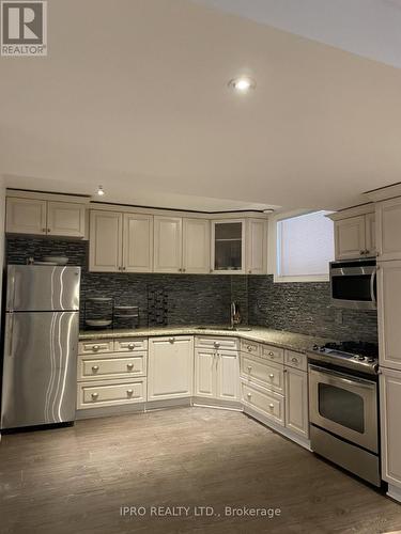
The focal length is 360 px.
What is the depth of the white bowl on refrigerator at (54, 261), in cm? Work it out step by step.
Edges: (43, 260), (68, 260)
Real size ~ 27.1 cm
Size in the image = 68 - 43 = 25 px
Distance = focal length * real size / size in the image = 360 * 27.1 / 25 = 390.2 cm
